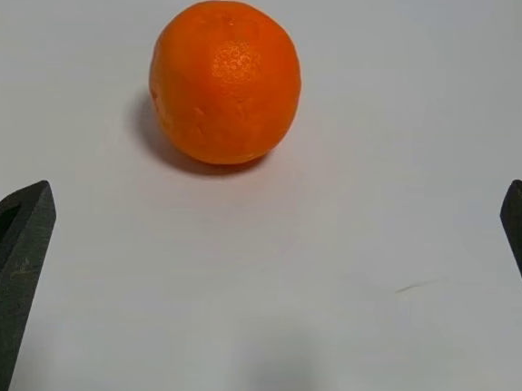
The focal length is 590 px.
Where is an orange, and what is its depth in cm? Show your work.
Position in the image: (225, 82)
Endpoints: (225, 0), (225, 167)
Size in pixels = 167 − 0 = 167 px
Physical size ≈ 7.6 cm
Depth = focal length × physical size / size in pixels = 590 × 7.6 / 167 = 26.9 cm
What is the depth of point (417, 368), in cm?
23.5
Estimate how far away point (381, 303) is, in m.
0.256
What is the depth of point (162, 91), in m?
0.270
